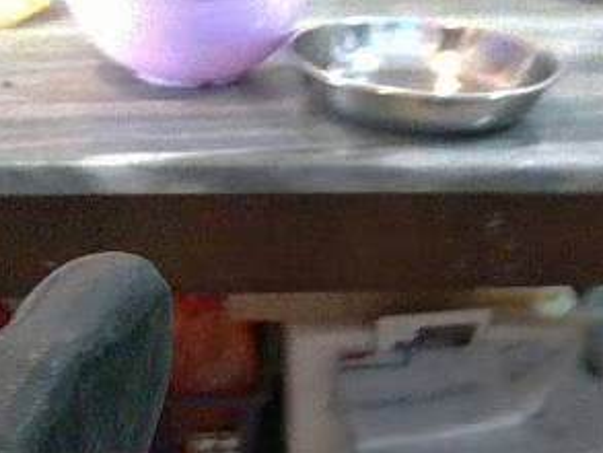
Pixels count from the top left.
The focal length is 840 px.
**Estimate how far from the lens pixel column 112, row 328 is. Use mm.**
It's 83 millimetres away.

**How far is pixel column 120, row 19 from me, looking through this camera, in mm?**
Estimated at 450 millimetres.

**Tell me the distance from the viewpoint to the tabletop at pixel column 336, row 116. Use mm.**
Looks like 450 millimetres.

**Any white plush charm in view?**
No

